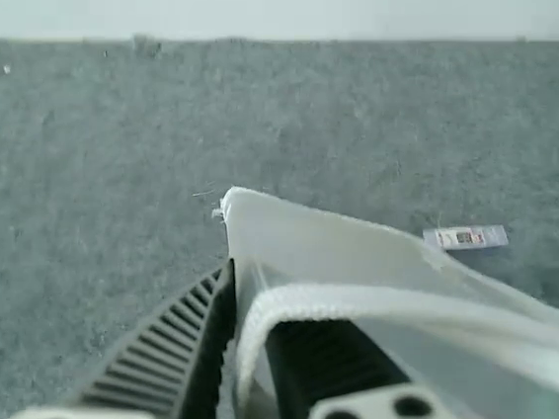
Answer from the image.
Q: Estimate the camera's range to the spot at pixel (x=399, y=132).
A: 42.4 centimeters
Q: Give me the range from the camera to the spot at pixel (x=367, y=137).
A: 42.2 centimeters
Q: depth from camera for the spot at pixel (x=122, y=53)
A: 49.3 centimeters
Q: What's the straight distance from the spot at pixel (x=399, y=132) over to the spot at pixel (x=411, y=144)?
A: 1.7 centimeters
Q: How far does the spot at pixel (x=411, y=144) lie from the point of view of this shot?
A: 41.7 centimeters
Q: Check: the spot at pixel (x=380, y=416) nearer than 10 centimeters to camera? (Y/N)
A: Y
